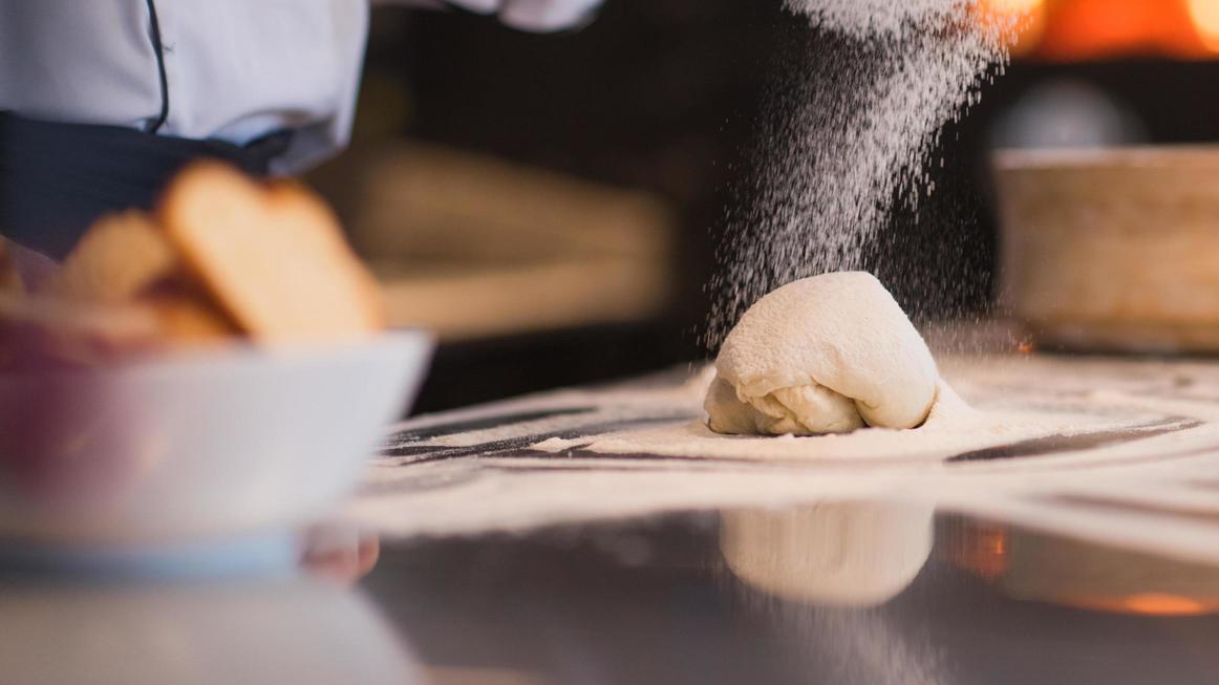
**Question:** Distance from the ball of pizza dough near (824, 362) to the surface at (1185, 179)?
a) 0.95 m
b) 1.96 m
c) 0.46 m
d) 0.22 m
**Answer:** c)

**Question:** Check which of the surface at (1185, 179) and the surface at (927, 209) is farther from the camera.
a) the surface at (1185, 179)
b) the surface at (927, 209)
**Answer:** a)

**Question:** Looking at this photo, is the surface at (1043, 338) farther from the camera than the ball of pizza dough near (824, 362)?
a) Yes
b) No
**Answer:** a)

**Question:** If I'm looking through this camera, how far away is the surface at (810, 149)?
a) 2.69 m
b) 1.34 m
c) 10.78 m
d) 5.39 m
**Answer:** b)

